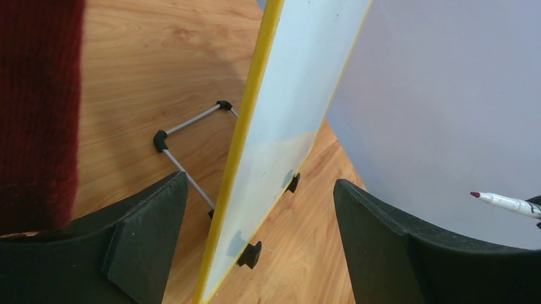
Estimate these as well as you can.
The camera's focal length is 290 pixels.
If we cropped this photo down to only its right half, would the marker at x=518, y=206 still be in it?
yes

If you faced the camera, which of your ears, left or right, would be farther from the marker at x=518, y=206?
right

